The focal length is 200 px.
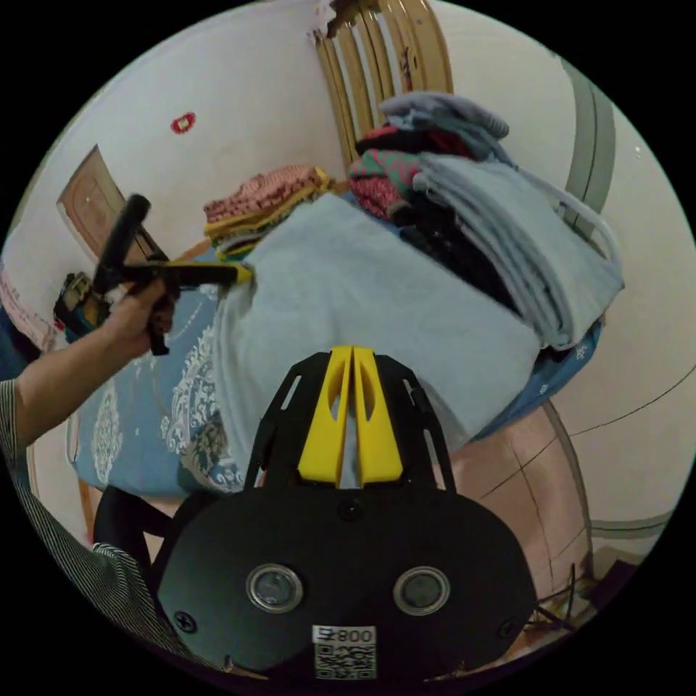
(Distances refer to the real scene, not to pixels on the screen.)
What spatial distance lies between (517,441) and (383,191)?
120.8 cm

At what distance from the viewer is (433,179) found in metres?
0.291

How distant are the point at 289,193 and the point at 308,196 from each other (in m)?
0.048

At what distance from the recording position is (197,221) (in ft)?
6.645

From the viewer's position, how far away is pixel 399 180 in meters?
0.466

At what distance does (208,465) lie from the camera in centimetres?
39.3

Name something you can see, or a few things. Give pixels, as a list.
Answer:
- bed (138,428)
- floor (536,478)

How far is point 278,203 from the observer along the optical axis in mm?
401

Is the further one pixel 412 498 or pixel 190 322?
pixel 190 322

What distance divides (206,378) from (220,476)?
290mm

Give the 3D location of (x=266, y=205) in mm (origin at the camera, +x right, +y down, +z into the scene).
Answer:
(-210, -368, 396)

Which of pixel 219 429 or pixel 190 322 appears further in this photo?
pixel 190 322

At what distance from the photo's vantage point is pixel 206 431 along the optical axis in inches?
17.30

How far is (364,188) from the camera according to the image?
62.0cm

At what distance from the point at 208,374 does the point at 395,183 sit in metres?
0.819

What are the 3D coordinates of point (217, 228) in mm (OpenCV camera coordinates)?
(-353, -331, 404)

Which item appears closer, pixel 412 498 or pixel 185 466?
pixel 412 498

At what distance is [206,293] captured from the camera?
747 millimetres
